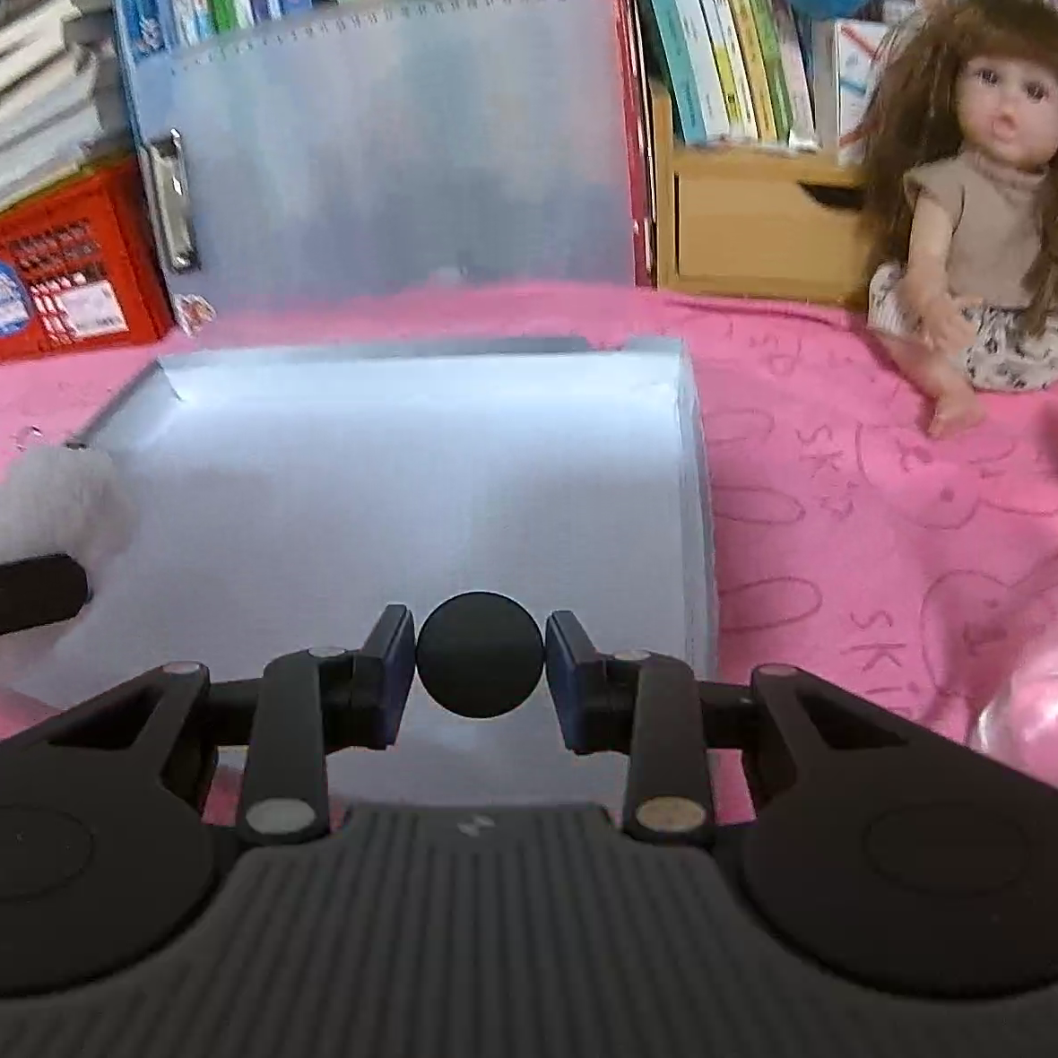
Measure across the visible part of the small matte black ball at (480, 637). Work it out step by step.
True size ≈ 2.5 cm
Endpoints: (480, 592), (480, 718)
Size in pixels = 718 - 592 = 126 px
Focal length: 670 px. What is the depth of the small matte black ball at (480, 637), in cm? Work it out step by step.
Distance = focal length · true size / size in pixels = 670 · 2.5 / 126 = 13.3 cm
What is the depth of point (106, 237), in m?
0.423
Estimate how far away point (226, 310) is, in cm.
43.5
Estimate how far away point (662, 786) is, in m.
0.062
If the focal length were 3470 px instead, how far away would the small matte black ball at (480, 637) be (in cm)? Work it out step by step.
Distance = focal length · true size / size in pixels = 3470 · 2.5 / 126 = 68.8 cm
